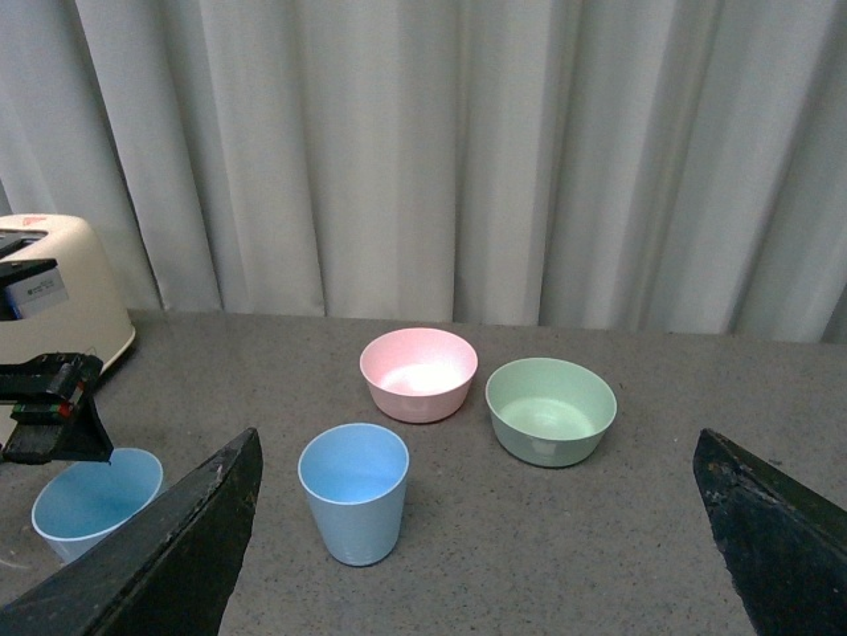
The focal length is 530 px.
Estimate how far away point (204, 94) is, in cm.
57.5
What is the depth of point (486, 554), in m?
0.39
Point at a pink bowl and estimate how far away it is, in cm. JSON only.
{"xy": [417, 372], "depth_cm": 58.5}
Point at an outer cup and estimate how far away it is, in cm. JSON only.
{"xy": [354, 489], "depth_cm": 41.7}
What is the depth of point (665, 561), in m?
0.39
